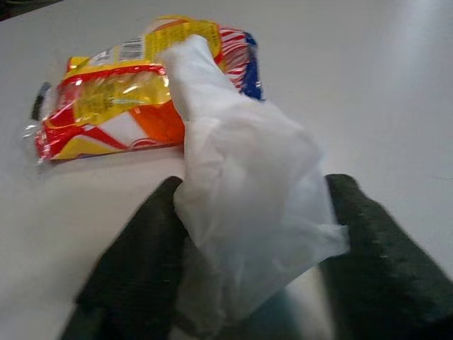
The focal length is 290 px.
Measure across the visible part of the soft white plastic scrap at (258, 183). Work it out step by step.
True size: about 3.8 cm
Edges: (176, 188), (325, 180)
Size in pixels = sqrt((325 - 176)^2 + (188 - 180)^2) = 149 px
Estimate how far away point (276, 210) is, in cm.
6.7
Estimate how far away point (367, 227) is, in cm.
6.5
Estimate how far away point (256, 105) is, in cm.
8.4
